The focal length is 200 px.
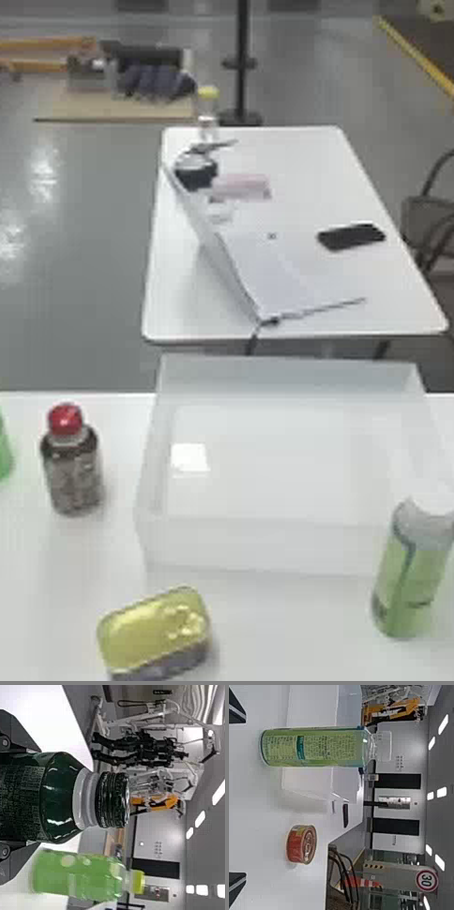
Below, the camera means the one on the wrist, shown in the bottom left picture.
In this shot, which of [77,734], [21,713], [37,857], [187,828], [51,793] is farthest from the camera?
[187,828]

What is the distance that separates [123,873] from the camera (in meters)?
0.273

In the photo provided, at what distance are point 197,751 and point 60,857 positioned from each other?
452.8 cm

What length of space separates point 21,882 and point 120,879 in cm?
12.5

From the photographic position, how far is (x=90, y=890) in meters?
0.261

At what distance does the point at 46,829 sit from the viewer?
141mm

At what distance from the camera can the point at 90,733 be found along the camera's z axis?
256.6cm

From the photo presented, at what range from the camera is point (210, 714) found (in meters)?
3.711

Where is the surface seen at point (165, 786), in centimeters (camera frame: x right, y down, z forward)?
(95.4, -19.4, 359.2)

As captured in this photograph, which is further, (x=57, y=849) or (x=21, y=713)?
(x=57, y=849)

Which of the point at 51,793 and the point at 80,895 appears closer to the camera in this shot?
the point at 51,793

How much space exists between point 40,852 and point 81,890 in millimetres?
81

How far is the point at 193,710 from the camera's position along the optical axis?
11.905ft

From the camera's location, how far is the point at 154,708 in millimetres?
2782

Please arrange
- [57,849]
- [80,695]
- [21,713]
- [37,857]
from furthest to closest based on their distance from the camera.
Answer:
[80,695] → [57,849] → [37,857] → [21,713]

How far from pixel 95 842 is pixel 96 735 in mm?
1747

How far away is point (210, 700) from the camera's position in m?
3.534

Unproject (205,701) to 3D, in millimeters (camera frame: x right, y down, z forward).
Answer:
(1689, -1745, 3537)

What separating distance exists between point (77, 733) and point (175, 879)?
7.183m

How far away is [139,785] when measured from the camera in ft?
12.915

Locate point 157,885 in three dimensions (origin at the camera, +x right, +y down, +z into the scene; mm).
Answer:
(1503, 2954, 6733)

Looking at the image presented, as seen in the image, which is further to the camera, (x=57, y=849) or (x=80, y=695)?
(x=80, y=695)

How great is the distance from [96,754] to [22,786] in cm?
270.1
